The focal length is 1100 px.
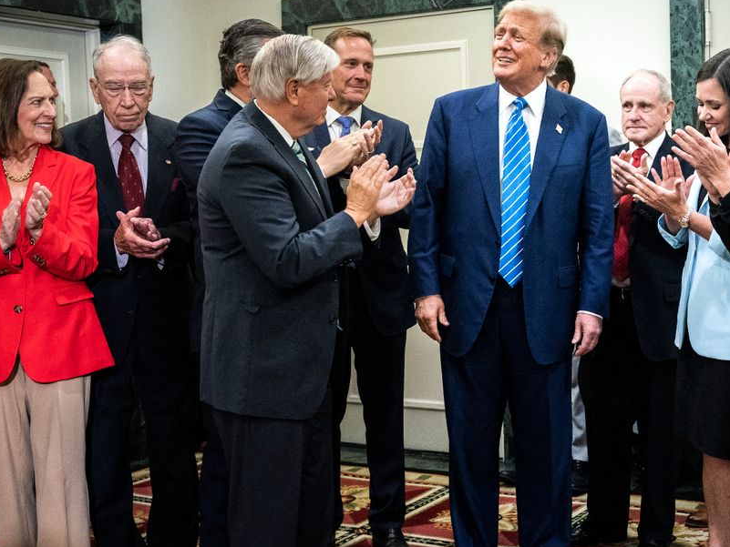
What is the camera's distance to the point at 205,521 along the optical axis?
310 cm

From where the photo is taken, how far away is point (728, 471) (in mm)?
3194

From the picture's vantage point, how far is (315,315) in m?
2.61

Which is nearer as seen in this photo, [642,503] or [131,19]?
[642,503]

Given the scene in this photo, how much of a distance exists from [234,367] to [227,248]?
28 cm

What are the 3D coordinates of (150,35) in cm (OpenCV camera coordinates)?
(-106, -118, 541)

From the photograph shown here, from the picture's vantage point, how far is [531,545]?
10.8 feet

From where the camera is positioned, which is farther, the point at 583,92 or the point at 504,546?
the point at 583,92

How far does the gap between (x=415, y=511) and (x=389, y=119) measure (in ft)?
5.11

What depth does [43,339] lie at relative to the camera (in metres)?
3.01

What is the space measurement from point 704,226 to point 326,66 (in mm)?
1240

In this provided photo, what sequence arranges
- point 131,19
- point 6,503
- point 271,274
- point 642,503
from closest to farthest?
point 271,274 < point 6,503 < point 642,503 < point 131,19

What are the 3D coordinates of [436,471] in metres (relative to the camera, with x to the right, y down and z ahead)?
(0.32, 0.89, 4.98)

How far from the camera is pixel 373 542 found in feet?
12.3

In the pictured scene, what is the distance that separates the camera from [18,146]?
3077 millimetres

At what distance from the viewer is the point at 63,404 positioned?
9.99ft

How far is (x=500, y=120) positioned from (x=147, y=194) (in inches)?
44.7

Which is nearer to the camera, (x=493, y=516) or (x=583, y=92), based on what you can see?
(x=493, y=516)

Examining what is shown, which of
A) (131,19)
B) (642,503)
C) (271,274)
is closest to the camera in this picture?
(271,274)

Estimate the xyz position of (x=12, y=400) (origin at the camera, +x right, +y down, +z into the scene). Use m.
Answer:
(-0.97, 0.35, 3.02)

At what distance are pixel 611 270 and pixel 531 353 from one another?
0.34 meters

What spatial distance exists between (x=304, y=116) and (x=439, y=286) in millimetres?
867

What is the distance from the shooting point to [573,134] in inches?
129
